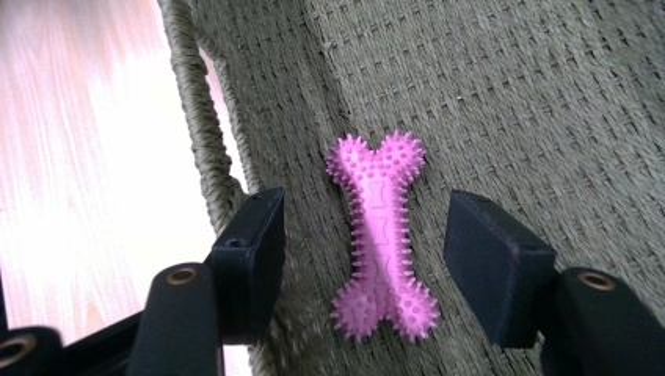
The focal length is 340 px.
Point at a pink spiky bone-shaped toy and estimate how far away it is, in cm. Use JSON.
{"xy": [381, 293], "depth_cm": 18.2}
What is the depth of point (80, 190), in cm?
26.6
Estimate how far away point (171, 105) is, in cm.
26.6
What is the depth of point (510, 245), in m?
0.07
